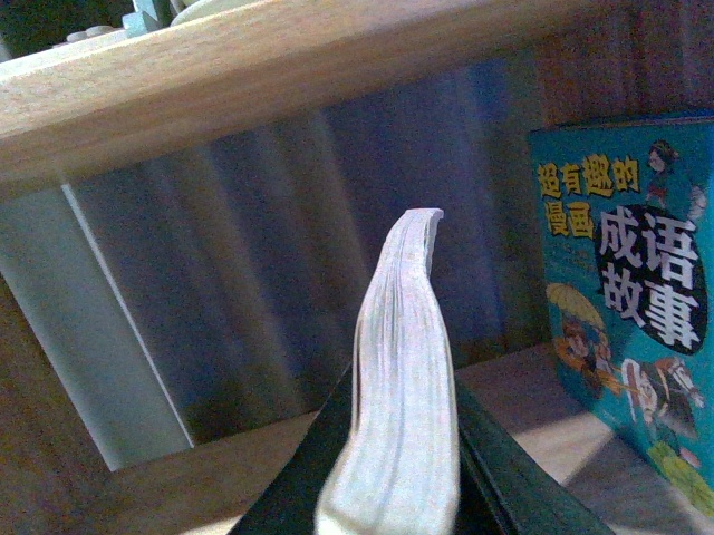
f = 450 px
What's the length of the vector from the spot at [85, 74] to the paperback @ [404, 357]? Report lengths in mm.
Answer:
128 mm or so.
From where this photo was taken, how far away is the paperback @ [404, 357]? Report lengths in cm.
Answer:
Approximately 7.6 cm.
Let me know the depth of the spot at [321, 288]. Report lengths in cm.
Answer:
I'd say 58.7 cm.
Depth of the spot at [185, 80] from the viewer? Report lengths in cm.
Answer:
The camera is 13.4 cm from the spot at [185, 80].
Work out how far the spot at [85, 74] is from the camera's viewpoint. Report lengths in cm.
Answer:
It's roughly 13.1 cm from the lens.
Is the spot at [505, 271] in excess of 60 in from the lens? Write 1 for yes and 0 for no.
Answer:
0
